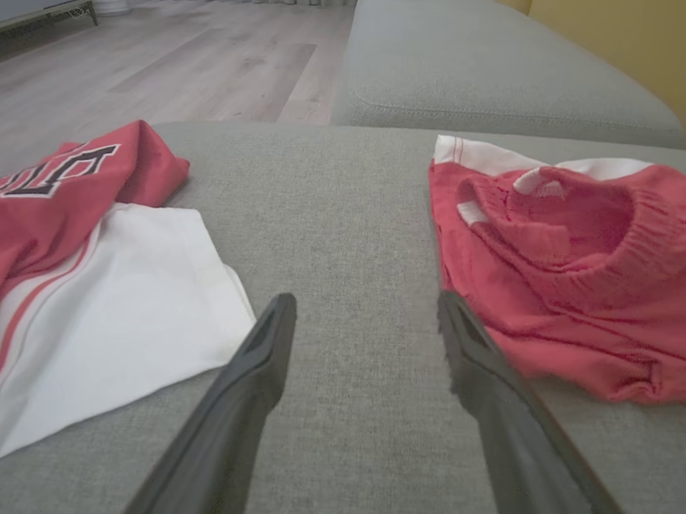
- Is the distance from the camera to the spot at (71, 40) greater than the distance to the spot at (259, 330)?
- yes
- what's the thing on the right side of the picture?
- a crumpled red garment with an elastic waistband
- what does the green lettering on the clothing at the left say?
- the lettering there is black with a white outline, not green, and only part of it shows.
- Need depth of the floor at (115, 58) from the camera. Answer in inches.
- about 71.6 inches
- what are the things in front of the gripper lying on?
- a grey fabric-covered seat
